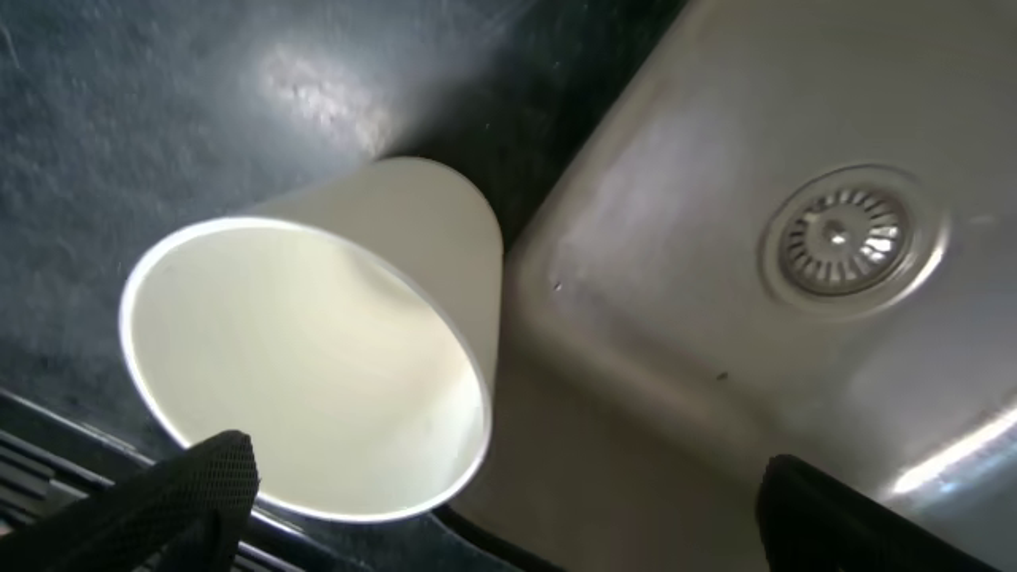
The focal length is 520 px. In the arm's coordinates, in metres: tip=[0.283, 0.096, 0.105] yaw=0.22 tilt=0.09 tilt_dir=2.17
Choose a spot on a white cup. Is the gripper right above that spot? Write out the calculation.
White cup: at (259, 347)
Spot straight below the gripper: (537, 238)
Error right in the image ≈ -0.072 m
Error up in the image ≈ -0.006 m
Image right, in the arm's axes = (cos(yaw), sin(yaw)) = (cos(0.22), sin(0.22)) = (0.976, 0.218)
Image up, in the arm's axes = (-sin(yaw), cos(yaw)) = (-0.218, 0.976)
Move = error right * image right + error up * image up = -0.072 * (0.976, 0.218) + (-0.006) * (-0.218, 0.976) = (-0.069, -0.022) m
New position = tip + move = (0.283, 0.096) + (-0.069, -0.022) = (0.214, 0.074) m
Distance to move = sqrt((-0.069)^2 + (-0.022)^2) = 0.072 m
Lined up (within 0.02 m)? 0.072 >= 0.02, so no
